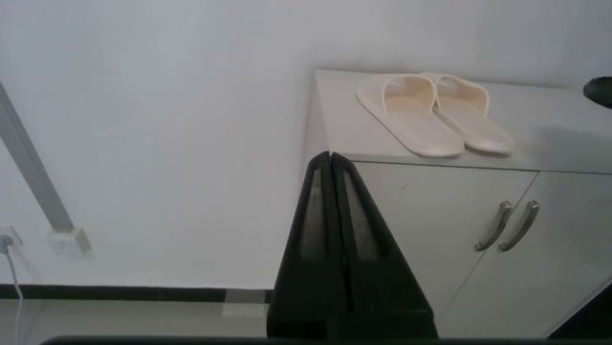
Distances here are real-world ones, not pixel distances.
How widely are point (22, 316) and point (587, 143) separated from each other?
3.695 ft

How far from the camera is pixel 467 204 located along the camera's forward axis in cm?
34.8

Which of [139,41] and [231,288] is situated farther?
[231,288]

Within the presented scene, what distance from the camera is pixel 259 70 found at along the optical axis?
0.48 m

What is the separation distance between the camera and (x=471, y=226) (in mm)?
369

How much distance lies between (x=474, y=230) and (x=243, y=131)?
1.240 ft

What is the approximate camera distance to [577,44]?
1.669 ft

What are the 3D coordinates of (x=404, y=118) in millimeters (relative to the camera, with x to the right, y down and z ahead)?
(105, -59, 322)

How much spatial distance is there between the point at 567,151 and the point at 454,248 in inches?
6.50

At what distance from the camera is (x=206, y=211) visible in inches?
24.55

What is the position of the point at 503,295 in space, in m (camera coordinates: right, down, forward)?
(0.299, 0.180, 0.456)

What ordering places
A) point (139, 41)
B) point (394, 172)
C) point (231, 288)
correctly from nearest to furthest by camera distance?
point (394, 172), point (139, 41), point (231, 288)

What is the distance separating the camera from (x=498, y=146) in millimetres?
305

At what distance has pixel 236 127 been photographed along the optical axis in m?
0.53

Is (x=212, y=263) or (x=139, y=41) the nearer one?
(x=139, y=41)

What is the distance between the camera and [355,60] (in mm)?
486

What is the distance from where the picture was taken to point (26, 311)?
28.55 inches

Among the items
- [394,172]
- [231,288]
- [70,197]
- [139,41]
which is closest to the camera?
[394,172]

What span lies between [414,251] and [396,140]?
0.514ft

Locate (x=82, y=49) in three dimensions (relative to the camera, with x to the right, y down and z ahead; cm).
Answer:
(-32.1, -18.2, 44.4)

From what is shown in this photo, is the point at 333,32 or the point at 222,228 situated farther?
the point at 222,228

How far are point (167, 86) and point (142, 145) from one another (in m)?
0.12

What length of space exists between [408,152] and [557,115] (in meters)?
0.30
